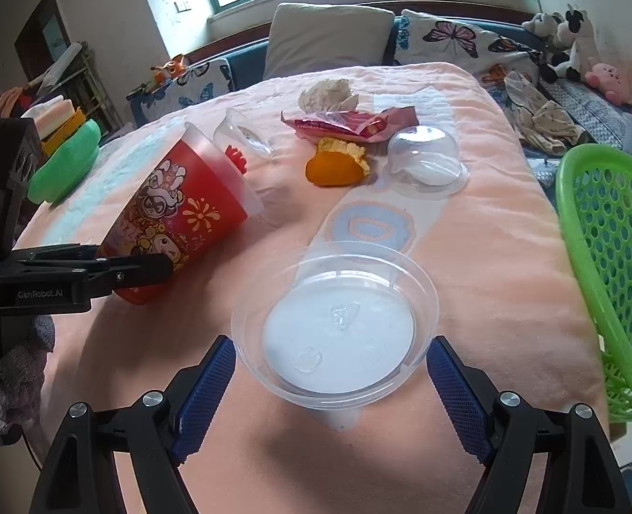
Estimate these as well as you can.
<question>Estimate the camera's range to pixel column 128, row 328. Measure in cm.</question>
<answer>The depth is 18.0 centimeters.</answer>
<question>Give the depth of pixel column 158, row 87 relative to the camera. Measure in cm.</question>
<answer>Maybe 120.2 centimeters.</answer>
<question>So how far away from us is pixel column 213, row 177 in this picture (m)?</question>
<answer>0.163 meters, roughly.</answer>
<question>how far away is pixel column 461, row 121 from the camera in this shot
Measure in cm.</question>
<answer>25.1 centimeters, roughly.</answer>
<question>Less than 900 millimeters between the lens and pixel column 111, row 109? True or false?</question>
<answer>False</answer>
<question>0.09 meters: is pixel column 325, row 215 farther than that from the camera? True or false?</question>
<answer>True</answer>
